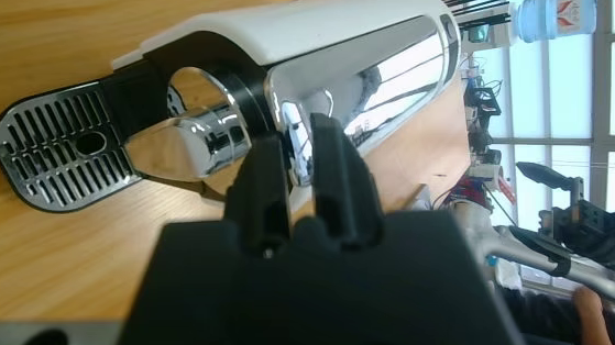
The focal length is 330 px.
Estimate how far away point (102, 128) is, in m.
0.248
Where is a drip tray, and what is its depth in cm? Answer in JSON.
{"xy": [61, 154], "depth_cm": 23.0}
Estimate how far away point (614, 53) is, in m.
2.715
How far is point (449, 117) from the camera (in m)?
0.875
